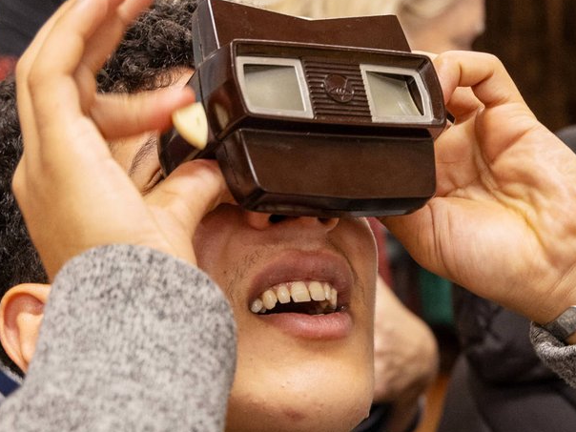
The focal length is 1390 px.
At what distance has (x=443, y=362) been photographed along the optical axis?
2.79 meters

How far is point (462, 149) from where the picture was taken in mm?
1099

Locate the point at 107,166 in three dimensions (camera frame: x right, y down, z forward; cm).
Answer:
(-10, -3, 75)

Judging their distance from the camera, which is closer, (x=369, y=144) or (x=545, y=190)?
(x=369, y=144)

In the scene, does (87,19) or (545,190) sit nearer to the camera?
(87,19)

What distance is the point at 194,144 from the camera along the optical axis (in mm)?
805

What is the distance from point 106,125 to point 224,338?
14 cm

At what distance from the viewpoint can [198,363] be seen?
72 centimetres

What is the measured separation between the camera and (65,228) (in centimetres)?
75

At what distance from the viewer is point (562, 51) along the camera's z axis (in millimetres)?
4708

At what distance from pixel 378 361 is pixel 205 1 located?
874 millimetres

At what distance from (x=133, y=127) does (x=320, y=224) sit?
19 cm

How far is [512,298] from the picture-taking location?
103 cm

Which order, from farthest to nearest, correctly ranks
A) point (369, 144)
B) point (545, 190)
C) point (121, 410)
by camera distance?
point (545, 190), point (369, 144), point (121, 410)

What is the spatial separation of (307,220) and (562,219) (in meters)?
0.23

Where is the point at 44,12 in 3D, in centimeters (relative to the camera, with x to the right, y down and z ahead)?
(-36, -30, 209)

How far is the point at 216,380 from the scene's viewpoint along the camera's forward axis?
0.73 m

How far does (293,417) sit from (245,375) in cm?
4

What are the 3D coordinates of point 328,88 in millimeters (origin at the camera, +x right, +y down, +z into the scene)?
(24, -74, 809)

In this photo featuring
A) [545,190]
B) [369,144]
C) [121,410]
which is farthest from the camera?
[545,190]

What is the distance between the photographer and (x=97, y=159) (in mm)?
749

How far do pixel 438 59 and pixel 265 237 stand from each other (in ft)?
0.70

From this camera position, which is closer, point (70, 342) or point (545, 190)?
point (70, 342)
